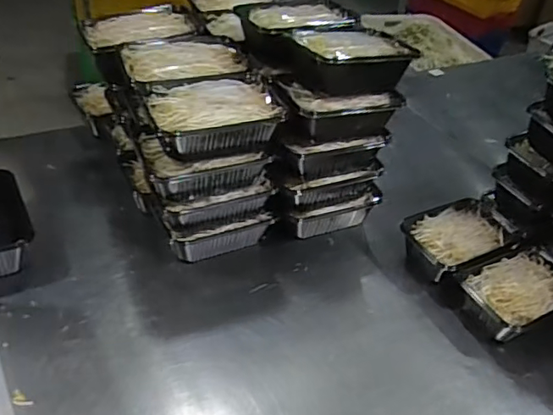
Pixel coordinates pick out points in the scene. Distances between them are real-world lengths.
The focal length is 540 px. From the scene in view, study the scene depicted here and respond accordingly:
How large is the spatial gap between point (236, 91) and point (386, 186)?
0.402 metres

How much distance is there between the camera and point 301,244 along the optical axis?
90.2 cm

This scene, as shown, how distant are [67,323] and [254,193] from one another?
310 mm

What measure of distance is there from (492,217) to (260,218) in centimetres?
39.9

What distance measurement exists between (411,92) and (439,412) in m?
0.940

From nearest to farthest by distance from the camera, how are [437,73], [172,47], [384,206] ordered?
1. [172,47]
2. [384,206]
3. [437,73]

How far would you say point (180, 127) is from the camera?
0.688 m

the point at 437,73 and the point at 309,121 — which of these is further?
the point at 437,73

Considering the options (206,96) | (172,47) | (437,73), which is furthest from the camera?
(437,73)

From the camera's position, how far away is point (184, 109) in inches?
27.59

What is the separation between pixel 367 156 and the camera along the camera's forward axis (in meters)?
0.849

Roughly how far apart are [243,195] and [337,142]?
0.160 m

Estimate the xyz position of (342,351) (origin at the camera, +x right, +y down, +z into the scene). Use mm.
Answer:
(92, 201, 754)

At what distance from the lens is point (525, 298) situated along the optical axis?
0.771 metres

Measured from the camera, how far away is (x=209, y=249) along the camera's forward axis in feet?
2.813

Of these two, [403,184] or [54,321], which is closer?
[54,321]

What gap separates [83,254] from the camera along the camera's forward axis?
851mm

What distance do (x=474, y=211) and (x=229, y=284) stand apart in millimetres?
438

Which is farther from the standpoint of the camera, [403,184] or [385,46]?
[403,184]

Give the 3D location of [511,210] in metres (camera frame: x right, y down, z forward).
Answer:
(0.395, 0.005, 0.896)

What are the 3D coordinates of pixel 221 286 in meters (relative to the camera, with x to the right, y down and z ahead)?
(-0.083, 0.119, 0.828)

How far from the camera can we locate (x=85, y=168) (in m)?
1.025

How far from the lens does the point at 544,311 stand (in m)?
0.760
